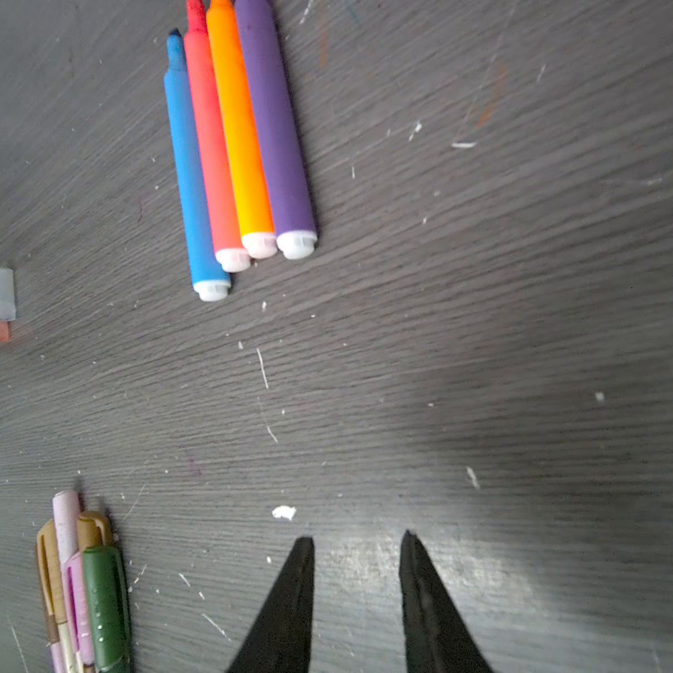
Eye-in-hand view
> wrist camera vertical offset from the tool axis to the bright pens near (241,145)
Report lengths in millimeters. Leave out the unit. Positive means up.
85
> Tell me the distance between the camera and the bright pens near (241,145). Report lengths in millimeters. Leave out the unit.
148
> How far laterally do the gripper fingers have to travel to be aligned with the bright pens near (241,145), in millimeters? Leave out the unit. Use signs: + is right.
-45
